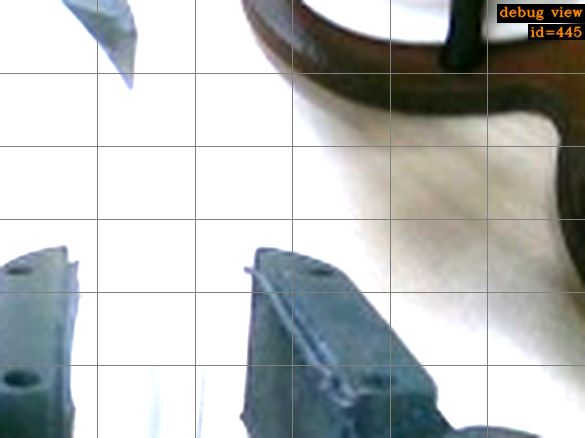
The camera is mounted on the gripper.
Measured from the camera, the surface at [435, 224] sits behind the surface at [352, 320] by 10.2 cm.
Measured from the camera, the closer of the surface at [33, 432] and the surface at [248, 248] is the surface at [33, 432].
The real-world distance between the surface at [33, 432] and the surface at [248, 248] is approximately 13.1 cm.
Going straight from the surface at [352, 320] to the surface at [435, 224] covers 10.5 cm.
